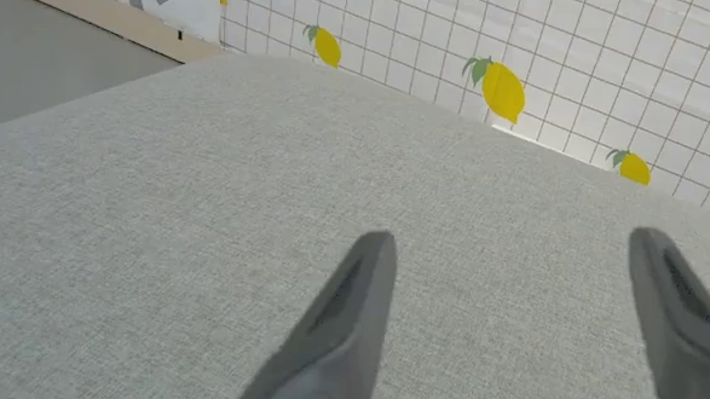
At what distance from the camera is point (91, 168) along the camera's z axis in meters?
0.343

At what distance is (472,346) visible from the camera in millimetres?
257

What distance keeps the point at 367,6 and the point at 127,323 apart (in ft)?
2.684

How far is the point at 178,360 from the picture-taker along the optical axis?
243 millimetres

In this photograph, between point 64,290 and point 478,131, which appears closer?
point 64,290

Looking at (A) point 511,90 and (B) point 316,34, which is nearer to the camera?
(A) point 511,90

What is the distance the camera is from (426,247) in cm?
31.1

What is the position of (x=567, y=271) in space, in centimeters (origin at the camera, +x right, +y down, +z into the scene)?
(11.3, 3.9, 30.8)

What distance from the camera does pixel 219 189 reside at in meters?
0.337

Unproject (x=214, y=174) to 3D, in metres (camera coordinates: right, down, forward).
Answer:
(-0.074, -0.014, 0.349)

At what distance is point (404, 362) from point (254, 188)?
13.8 cm

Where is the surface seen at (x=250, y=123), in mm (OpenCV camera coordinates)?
(-64, -48, 403)

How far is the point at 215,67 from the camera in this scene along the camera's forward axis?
1.552 feet

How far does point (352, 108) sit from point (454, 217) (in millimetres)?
144

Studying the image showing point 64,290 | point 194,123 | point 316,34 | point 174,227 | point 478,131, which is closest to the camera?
point 64,290

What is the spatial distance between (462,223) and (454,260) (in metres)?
0.036

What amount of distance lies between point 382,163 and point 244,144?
0.269 ft

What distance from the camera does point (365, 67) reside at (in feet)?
3.369

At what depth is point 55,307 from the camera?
26.2cm

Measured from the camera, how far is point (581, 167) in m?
0.423

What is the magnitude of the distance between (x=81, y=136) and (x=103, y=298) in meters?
0.137

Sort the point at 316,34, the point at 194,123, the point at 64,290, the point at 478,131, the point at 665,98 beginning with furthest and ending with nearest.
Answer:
the point at 316,34 → the point at 665,98 → the point at 478,131 → the point at 194,123 → the point at 64,290

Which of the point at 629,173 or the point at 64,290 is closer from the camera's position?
the point at 64,290
